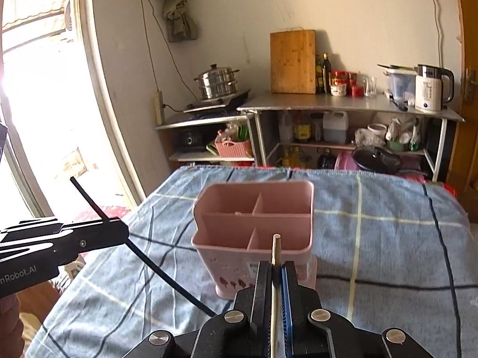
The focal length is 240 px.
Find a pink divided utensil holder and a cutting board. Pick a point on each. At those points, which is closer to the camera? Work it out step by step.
Pink divided utensil holder: pixel (239, 216), depth ~ 29.8 cm
Cutting board: pixel (293, 73), depth ~ 138.7 cm
Compare the depths: 29.8 < 138.7
Closer: pink divided utensil holder
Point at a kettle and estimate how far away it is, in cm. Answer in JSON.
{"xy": [428, 84], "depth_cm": 84.5}
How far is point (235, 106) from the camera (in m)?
1.404
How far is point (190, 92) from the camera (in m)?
1.675
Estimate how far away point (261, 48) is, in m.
1.397
